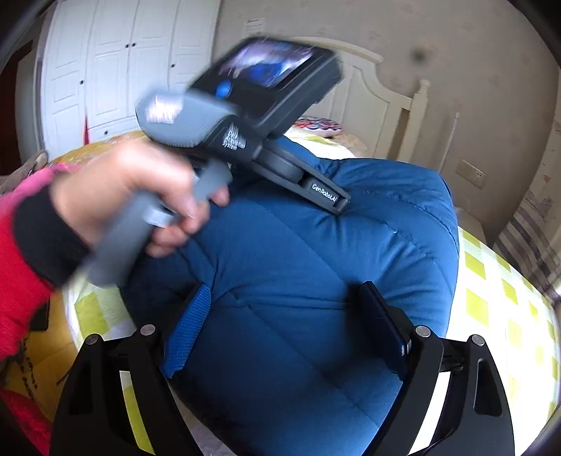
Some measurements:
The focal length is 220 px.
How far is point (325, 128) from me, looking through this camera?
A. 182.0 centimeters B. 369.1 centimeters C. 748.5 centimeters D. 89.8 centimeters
D.

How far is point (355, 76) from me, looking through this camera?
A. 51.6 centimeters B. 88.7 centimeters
B.

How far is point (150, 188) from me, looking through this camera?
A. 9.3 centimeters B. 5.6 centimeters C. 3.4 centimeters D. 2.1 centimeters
A.

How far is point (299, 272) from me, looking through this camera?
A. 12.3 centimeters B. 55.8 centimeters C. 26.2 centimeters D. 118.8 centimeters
A.

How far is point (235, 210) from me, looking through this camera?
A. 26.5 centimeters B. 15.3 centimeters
B.

